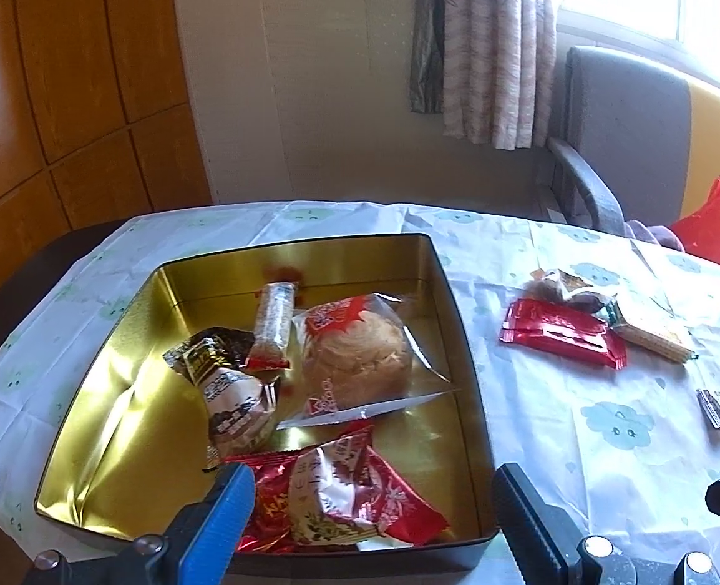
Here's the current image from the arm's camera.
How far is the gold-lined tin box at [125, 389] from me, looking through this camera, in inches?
Its depth is about 11.1 in.
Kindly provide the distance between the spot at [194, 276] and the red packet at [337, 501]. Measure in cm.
Around 28.9 cm, point to point.
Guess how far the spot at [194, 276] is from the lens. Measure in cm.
Somewhere near 37.3 cm.
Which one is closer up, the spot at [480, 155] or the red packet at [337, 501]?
I'd say the red packet at [337, 501].
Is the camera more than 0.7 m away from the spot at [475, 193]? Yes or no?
yes
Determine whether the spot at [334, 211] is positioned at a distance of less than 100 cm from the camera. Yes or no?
yes
